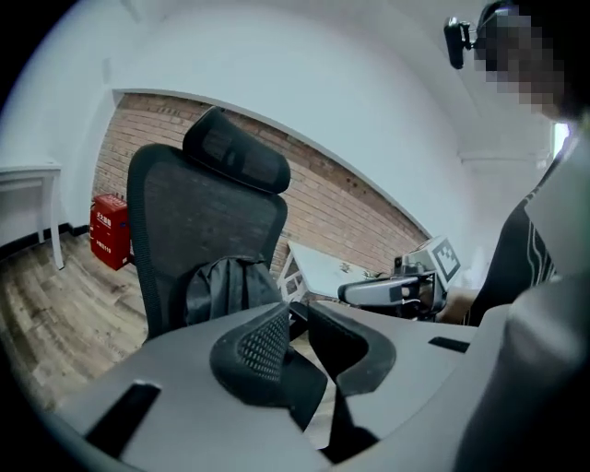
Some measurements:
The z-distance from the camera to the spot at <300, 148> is 86.8 cm.
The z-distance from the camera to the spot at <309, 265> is 71.3 cm.
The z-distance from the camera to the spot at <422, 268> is 15.5 cm.
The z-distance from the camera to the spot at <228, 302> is 26.4 cm.
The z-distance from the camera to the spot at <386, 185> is 95.2 cm.
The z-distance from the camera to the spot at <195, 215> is 30.4 cm.
